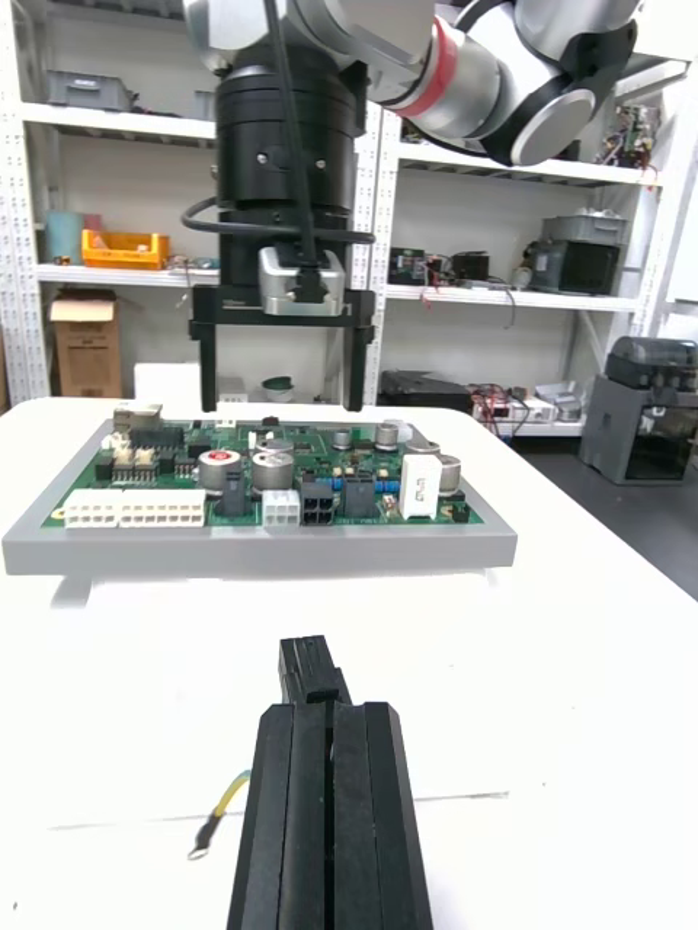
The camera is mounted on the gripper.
If a text caption were centered exactly between the white connector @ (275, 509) and the white block @ (420, 483), on which side of the caption would the white connector be: right or left?
[A] left
[B] right
A
To carry something from the white block @ (420, 483) over to the white connector, which direction in the camera image does the arm travel, left or right?
[A] right
[B] left
B
